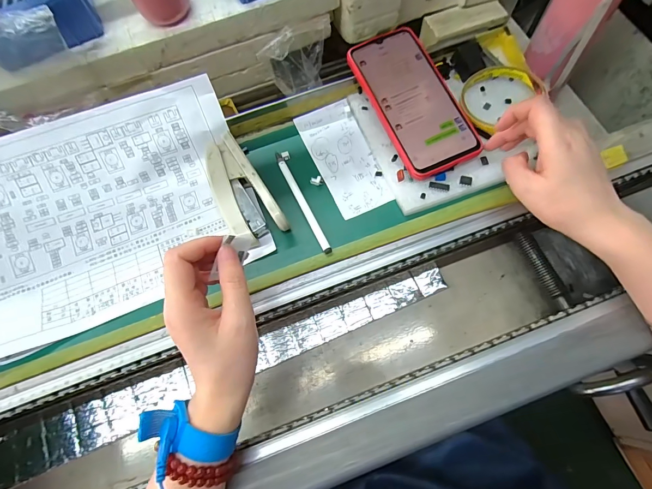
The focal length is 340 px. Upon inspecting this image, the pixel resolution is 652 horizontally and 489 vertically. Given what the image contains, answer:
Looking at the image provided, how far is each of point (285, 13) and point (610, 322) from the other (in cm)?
47.3

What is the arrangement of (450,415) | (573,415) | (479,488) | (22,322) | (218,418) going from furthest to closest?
(573,415)
(479,488)
(22,322)
(450,415)
(218,418)

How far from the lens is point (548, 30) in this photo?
0.416 meters

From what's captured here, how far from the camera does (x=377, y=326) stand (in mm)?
415

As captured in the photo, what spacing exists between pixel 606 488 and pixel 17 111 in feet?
4.671

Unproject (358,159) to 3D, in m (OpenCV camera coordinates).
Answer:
(0.035, -0.091, 0.368)

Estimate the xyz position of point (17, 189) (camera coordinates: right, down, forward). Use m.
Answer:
(-0.303, -0.054, 0.338)

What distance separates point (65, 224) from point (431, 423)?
38.9 cm

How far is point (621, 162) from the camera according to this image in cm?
34.7

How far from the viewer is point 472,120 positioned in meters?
0.346

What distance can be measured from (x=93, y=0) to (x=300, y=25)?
0.251 metres

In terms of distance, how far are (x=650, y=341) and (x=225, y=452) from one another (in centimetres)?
34.9

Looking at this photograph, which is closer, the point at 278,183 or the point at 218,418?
the point at 218,418

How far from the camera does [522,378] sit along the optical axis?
28.6 centimetres

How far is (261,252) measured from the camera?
0.332 meters

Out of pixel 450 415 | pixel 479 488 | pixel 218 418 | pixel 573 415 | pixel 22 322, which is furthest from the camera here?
pixel 573 415

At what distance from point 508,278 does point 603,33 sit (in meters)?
0.444

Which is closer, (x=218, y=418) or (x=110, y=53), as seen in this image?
(x=218, y=418)

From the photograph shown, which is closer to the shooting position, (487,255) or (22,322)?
(22,322)

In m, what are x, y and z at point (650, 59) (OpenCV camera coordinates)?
(0.461, -0.263, 0.489)

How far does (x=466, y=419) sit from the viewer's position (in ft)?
0.907

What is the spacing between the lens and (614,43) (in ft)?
1.739

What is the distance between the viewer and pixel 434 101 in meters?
0.347
